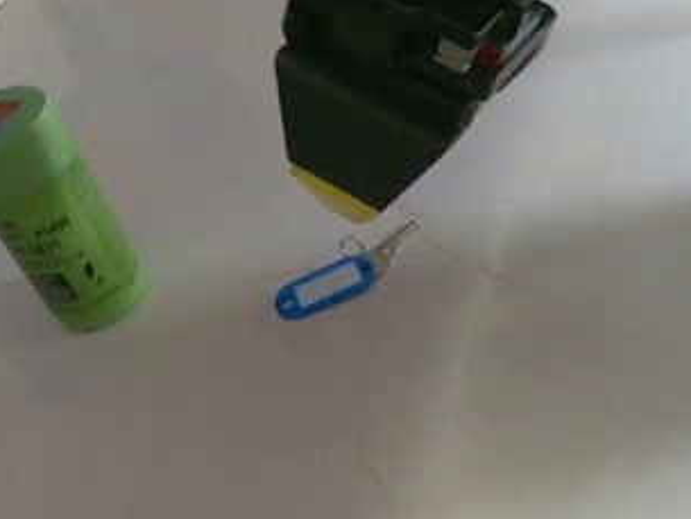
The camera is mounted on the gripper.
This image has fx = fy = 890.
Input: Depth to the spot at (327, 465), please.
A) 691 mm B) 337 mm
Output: B
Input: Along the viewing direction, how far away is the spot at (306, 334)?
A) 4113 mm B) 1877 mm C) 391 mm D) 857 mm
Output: C
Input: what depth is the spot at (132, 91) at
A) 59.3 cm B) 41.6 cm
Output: A
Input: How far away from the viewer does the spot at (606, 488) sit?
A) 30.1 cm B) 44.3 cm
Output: A
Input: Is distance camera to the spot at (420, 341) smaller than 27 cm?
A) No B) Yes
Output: A
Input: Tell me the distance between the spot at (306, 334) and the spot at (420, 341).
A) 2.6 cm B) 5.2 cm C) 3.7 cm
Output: B
